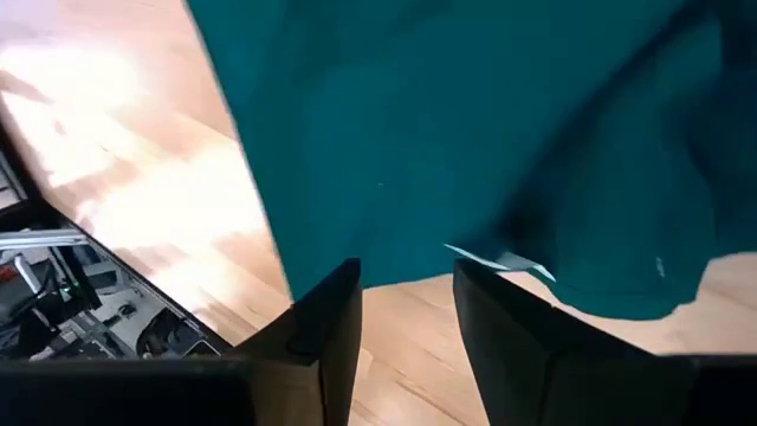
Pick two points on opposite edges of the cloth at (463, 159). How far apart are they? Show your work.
Actual size ≈ 20.8 cm
Edge pixels: (247, 159), (694, 159)
Size in pixels = 694 − 247 = 447 px
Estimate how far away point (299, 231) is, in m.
0.231
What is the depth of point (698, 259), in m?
0.130
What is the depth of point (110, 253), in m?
0.585
